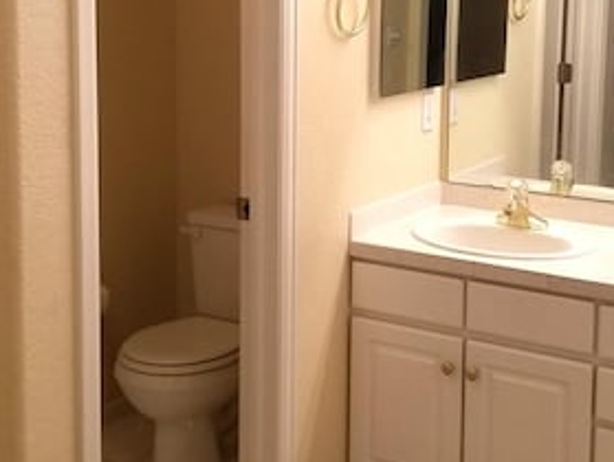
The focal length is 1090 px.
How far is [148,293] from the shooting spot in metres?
3.83

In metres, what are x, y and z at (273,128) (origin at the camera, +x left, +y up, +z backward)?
(0.08, 0.24, -2.56)

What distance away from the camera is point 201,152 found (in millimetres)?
3776

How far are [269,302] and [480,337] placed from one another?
0.56 meters

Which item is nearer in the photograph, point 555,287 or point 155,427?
point 555,287

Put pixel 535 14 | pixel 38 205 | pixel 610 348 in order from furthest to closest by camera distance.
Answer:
pixel 535 14
pixel 610 348
pixel 38 205

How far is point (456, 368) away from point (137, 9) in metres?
1.60

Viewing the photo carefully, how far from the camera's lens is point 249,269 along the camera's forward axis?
106 inches

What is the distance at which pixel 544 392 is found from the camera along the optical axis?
275cm

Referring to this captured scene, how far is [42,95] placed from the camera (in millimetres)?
1961

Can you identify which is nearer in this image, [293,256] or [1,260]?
[1,260]

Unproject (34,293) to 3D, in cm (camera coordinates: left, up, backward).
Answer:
(50, -11, -203)

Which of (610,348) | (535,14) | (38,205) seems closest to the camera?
(38,205)

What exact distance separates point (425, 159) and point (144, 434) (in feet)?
4.35

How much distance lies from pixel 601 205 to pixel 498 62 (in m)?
0.54

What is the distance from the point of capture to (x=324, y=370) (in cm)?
292

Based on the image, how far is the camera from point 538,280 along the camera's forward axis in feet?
8.83

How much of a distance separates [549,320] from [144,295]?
160 centimetres

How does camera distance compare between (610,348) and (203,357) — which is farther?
(203,357)

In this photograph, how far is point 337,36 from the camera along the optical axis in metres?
2.74

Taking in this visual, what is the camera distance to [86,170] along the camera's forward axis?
207cm

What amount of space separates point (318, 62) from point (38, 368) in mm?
1041

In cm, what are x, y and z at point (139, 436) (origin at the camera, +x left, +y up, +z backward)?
(55, -67, -369)
